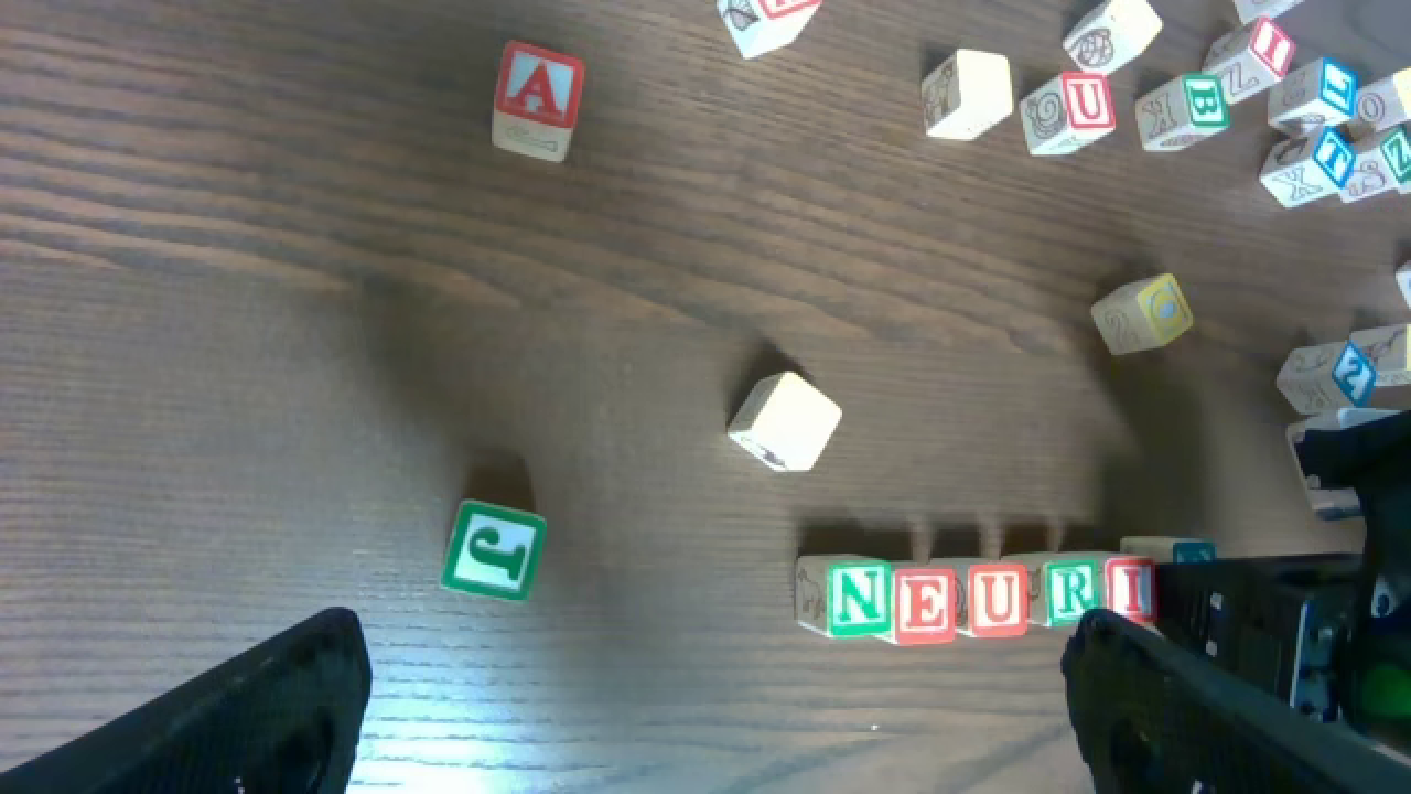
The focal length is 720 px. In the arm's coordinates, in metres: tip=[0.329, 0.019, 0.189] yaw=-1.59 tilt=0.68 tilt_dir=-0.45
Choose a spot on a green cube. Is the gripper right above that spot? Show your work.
Green cube: at (497, 539)
Spot straight below the gripper: (542, 553)
Offset right in the picture ~ -0.019 m
Offset up in the picture ~ 0.007 m
Picture right, in the arm's axes = (cos(yaw), sin(yaw)) = (cos(-1.59), sin(-1.59)) = (-0.019, -1.000)
Picture up, in the arm's axes = (-sin(yaw), cos(yaw)) = (1.000, -0.019)
Move = offset right * picture right + offset up * picture up = -0.019 * (-0.019, -1.000) + 0.007 * (1.000, -0.019) = (0.007, 0.019) m
Goal = tip + move = (0.329, 0.019) + (0.007, 0.019) = (0.336, 0.038) m
Length of the move = sqrt(0.007**2 + 0.019**2) = 0.02025 m
Lined up (within 0.02 m)? 0.02025 >= 0.02, so no
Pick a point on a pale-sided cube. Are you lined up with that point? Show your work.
Pale-sided cube: at (966, 89)
Spot straight below the gripper: (542, 553)
Offset right in the picture ~ 0.180 m
Offset up in the picture ~ 0.213 m
Picture right, in the arm's axes = (cos(yaw), sin(yaw)) = (cos(-1.59), sin(-1.59)) = (-0.019, -1.000)
Picture up, in the arm's axes = (-sin(yaw), cos(yaw)) = (1.000, -0.019)
Move = offset right * picture right + offset up * picture up = 0.180 * (-0.019, -1.000) + 0.213 * (1.000, -0.019) = (0.210, -0.184) m
Goal = tip + move = (0.329, 0.019) + (0.210, -0.184) = (0.539, -0.165) m
Length of the move = sqrt(0.210**2 + (-0.184)**2) = 0.279 m
Lined up (within 0.02 m)? 0.279 >= 0.02, so no
